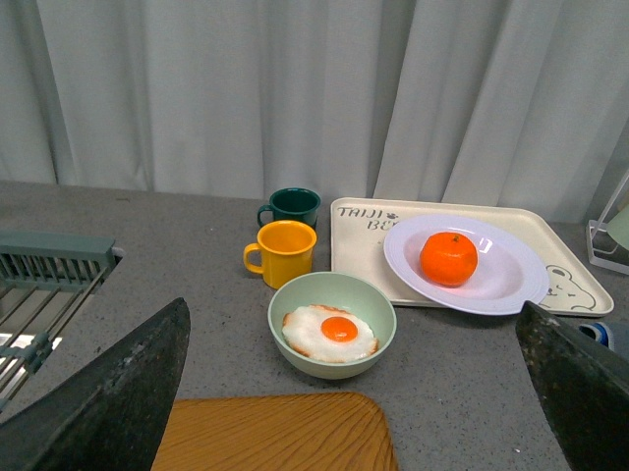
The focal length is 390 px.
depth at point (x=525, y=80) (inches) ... 22.8
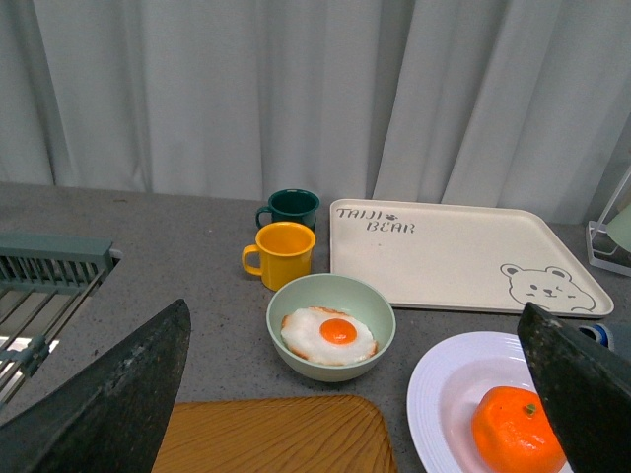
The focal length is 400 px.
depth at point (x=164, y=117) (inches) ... 25.6
